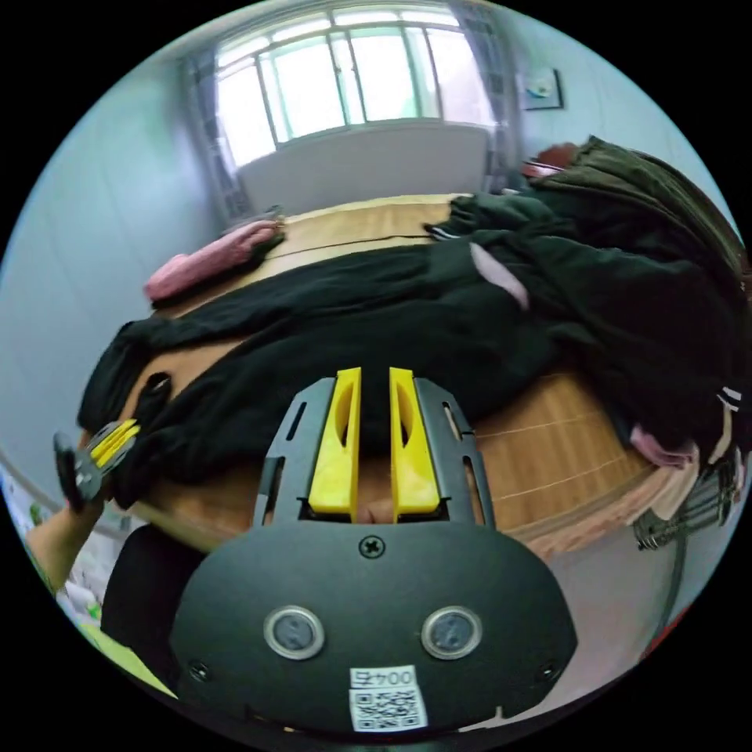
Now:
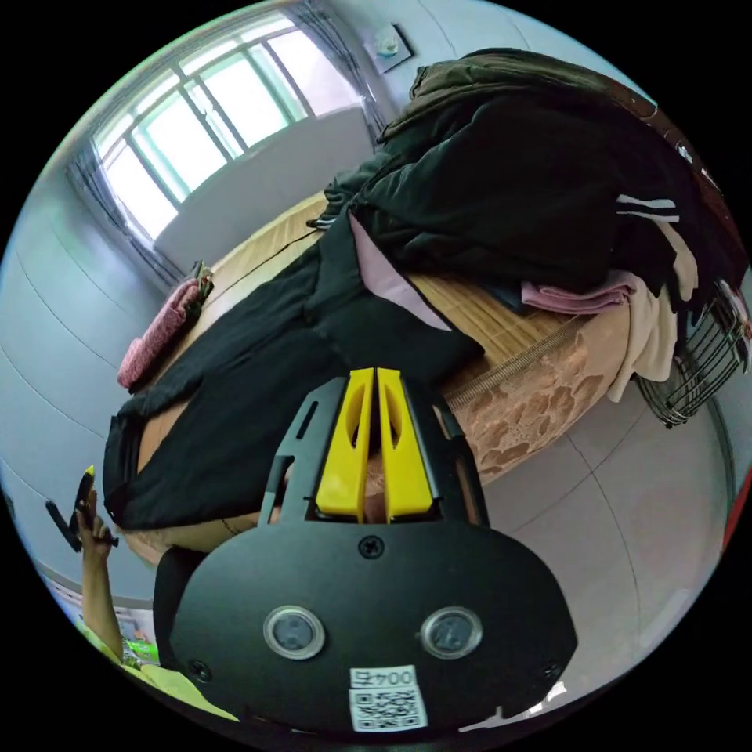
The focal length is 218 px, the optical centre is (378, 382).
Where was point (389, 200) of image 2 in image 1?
[556, 267]
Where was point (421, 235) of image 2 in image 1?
[578, 326]
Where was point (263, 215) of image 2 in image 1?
[354, 191]
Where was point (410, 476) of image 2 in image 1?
moved
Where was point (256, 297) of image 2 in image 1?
[355, 280]
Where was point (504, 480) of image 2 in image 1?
hidden
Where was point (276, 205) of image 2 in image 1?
[370, 187]
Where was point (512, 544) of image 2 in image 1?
on the gripper
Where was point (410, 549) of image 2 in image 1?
on the gripper
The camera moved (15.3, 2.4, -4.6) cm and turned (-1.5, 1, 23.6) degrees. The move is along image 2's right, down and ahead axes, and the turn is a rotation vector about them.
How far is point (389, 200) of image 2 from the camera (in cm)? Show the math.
Match in image 1: (556, 267)
Lens distortion: too large to triangulate
Depth ≈ 28.6 cm
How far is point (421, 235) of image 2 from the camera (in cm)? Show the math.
Match in image 1: (578, 326)
Lens distortion: too large to triangulate
Depth ≈ 26.0 cm
